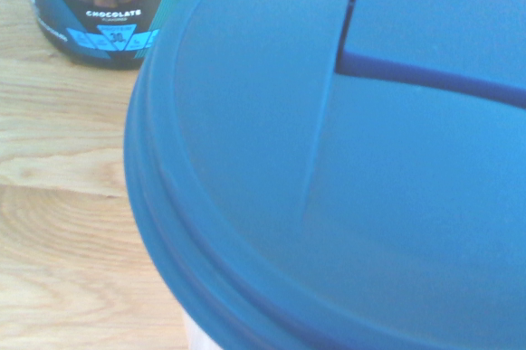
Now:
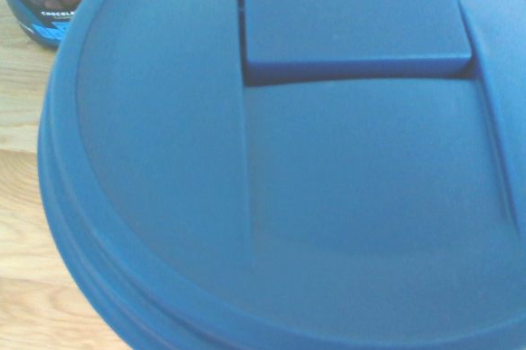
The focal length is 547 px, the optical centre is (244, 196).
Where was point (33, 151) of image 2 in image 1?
[68, 188]
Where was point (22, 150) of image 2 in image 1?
[53, 187]
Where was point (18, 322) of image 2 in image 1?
out of view
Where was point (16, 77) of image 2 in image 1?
[39, 97]
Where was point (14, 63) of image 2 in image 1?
[35, 80]
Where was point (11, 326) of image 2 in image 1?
out of view
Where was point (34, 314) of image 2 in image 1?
out of view
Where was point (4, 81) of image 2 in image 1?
[22, 102]
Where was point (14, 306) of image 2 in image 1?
out of view
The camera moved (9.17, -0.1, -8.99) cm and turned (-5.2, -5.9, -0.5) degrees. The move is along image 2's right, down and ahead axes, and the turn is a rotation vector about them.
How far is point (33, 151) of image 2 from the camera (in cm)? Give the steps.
Same point in image 1: (68, 188)
Lens distortion: small
Corrected for the turn = (68, 188) rotated by (5.2, 5.9, 0.5) degrees = (128, 138)
Shift in x = 128 - 33 = 95 px
Pixels from centre = 128 - 244 = -116 px
Depth = (focal length * move right - pixels from centre * move ahead) / shift = (547 * 9.17 - (-116) * (-8.99)) / 95 = (5015.99 - 1042.84) / 95 = 3973.15 / 95 = 41.8 cm
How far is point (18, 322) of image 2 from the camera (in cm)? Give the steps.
Same point in image 1: out of view, so can't triangulate
Depth by eye: about 36.9 cm
